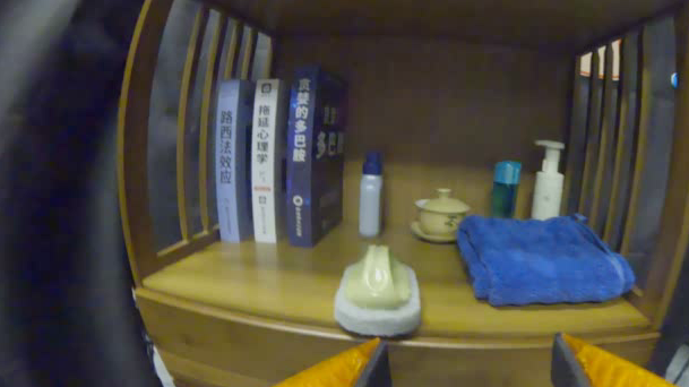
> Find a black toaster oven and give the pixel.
no black toaster oven in view
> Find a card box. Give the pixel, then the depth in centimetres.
no card box visible
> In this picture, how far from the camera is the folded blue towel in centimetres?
30.8
